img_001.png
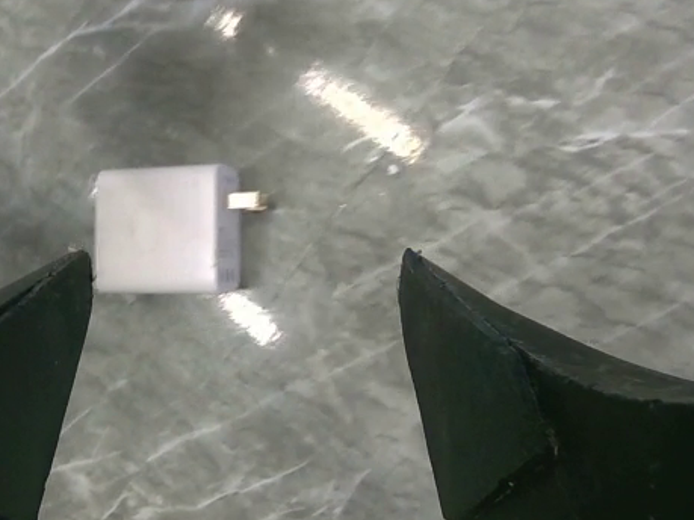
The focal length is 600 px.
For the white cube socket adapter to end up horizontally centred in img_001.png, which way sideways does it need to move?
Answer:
right
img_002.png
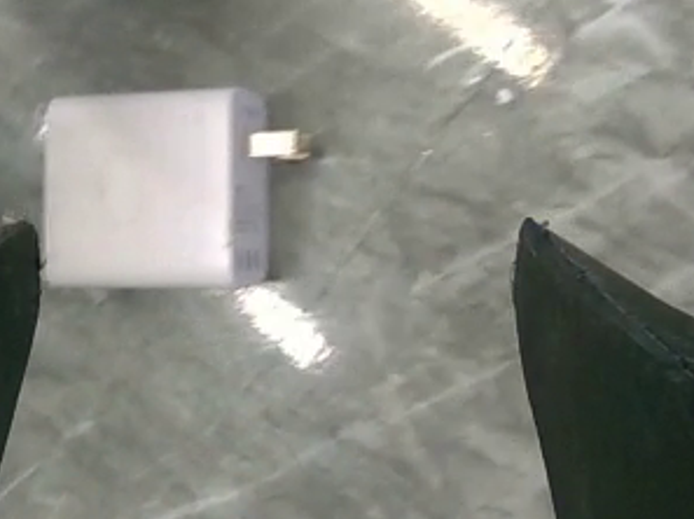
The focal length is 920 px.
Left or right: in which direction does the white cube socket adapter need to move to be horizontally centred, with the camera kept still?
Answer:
right
